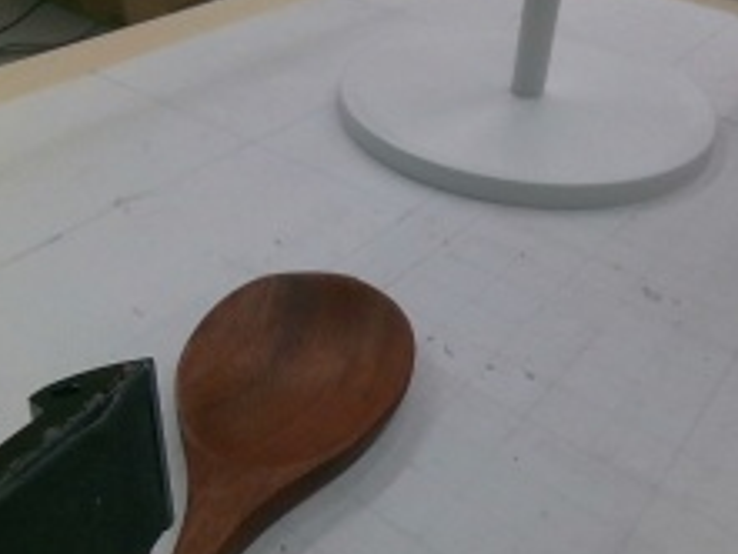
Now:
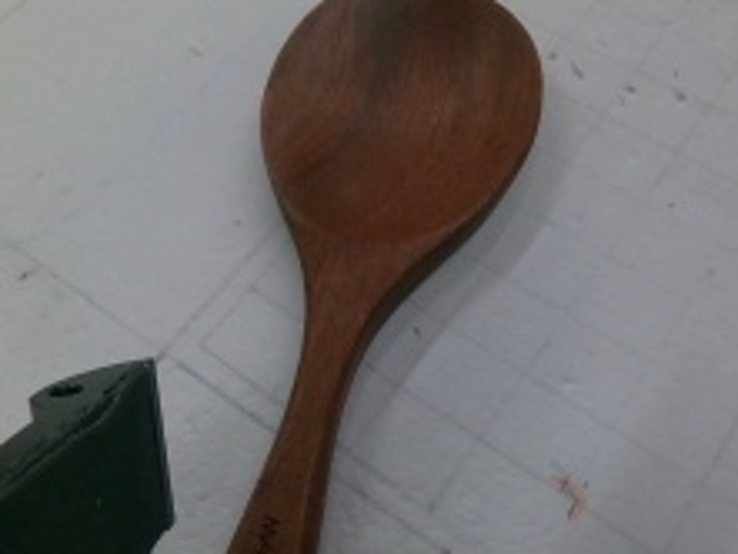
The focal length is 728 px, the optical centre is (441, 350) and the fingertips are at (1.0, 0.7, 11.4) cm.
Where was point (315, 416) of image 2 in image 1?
out of view
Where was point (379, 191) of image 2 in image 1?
[267, 427]
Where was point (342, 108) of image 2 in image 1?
[249, 362]
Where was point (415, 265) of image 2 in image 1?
[288, 486]
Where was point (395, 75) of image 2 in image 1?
[298, 341]
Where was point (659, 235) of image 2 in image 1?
[504, 481]
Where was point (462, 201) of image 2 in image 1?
[336, 439]
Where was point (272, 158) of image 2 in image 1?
[181, 393]
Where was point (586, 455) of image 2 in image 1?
out of view
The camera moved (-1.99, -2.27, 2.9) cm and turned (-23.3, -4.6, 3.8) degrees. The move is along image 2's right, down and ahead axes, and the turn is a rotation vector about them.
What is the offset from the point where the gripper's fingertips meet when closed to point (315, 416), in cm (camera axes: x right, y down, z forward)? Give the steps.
Match in image 1: out of view, so can't triangulate
Estimated depth ≈ 15.9 cm
Right of the camera = (x - centre x) * depth / focal length = (315 - 441) * 15.9 / 728 = -2.8 cm
Down from the camera = (y - centre y) * depth / focal length = (416 - 350) * 15.9 / 728 = 1.4 cm
From the fingertips = (right, down, depth) - fingertips = (-2.8, 1.4, 15.9) - (1.0, 0.7, 11.4) = (-3.8, 0.7, 4.5) cm
Between the fingers? no
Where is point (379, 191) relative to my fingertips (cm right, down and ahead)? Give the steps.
Match in image 1: (267, 427)
Lens distortion: small
With the camera's turn undone = (267, 427) rotated by (23.3, 4.6, -3.8) degrees = (319, 135)
Disparity in x = 319 - 379 = -60 px
Pixels from centre = 319 - 441 = -122 px
Depth = (focal length * move right - pixels from centre * move ahead) / disparity = (728 * (-1.99) - (-122) * 2.9) / (-60) = (-1448.72 - (-353.8)) / (-60) = -1094.92 / (-60) = 18.2 cm
Right of the camera = (x - centre x) * depth / focal length = (379 - 441) * 18.2 / 728 = -1.5 cm
Down from the camera = (y - centre y) * depth / focal length = (191 - 350) * 18.2 / 728 = -4.0 cm
From the fingertips = (right, down, depth) - fingertips = (-1.5, -4.0, 18.2) - (1.0, 0.7, 11.4) = (-2.5, -4.7, 6.8) cm
Between the fingers? no
